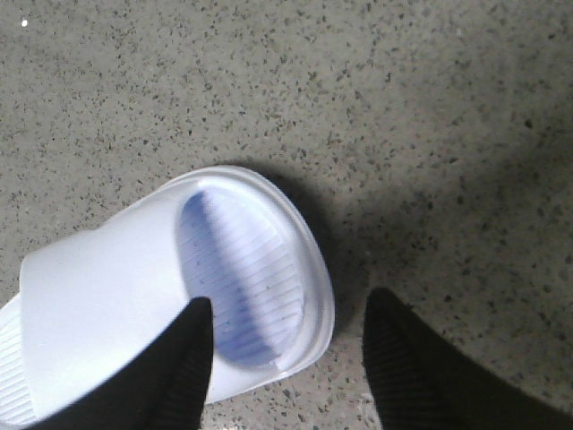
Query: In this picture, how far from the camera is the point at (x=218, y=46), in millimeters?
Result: 219 millimeters or so.
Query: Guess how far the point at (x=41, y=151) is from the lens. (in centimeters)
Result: I'd say 29 centimeters.
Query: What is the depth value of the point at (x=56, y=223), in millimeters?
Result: It's about 274 millimeters away.
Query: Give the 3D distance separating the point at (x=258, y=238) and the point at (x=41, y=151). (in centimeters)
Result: They're about 19 centimeters apart.
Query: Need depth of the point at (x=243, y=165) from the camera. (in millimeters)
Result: It's roughly 207 millimeters from the lens.
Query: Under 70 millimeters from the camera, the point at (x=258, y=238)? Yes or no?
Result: no
